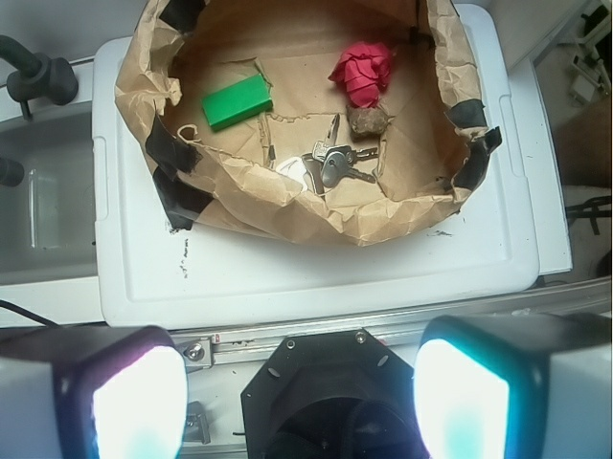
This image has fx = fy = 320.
distance from the point at (538, 262) to the point at (449, 251)? Answer in centimetres. Answer: approximately 9.2 centimeters
Give the pixel coordinates of a green block. Answer: (236, 102)
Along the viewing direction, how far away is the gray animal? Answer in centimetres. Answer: gray animal not found
